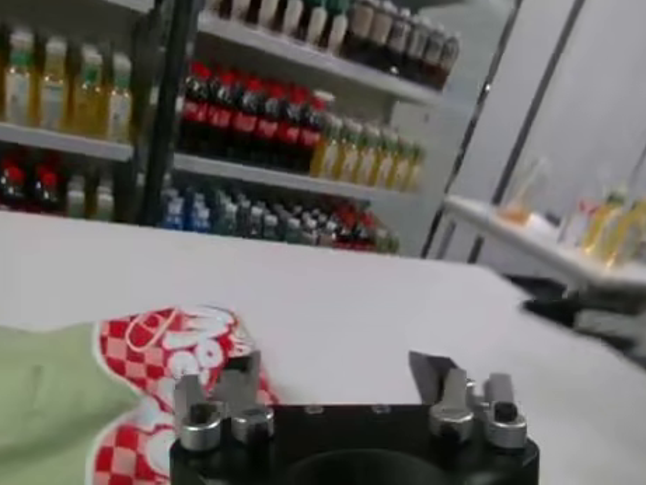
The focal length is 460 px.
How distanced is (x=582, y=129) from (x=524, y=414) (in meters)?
2.862

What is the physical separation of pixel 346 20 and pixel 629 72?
2.272 m

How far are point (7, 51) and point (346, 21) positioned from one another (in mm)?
870

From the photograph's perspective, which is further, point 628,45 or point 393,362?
point 628,45

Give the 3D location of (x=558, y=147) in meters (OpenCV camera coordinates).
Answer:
(1.406, -0.564, 2.803)

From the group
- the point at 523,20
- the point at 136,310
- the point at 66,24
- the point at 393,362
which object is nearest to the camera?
the point at 136,310

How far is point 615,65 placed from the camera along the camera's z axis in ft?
8.900

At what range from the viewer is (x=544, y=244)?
1.241m

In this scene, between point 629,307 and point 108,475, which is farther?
point 629,307

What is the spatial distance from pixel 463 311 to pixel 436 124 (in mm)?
1146

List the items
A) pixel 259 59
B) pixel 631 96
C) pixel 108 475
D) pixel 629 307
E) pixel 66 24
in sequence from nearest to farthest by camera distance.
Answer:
pixel 108 475, pixel 629 307, pixel 66 24, pixel 259 59, pixel 631 96

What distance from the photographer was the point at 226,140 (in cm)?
130.7

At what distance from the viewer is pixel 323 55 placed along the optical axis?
1.345 metres

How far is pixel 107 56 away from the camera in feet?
3.739

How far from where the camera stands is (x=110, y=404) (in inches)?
10.32

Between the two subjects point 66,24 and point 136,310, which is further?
point 66,24

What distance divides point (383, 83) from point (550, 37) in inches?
61.32

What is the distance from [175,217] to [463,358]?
98.4 cm

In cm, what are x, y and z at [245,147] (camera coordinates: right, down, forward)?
(-22.4, -27.3, 133.8)

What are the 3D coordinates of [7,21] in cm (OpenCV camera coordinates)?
(-82.8, -57.8, 119.0)

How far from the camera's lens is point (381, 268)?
2.246ft

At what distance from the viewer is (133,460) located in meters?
0.242

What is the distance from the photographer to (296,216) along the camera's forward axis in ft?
5.168
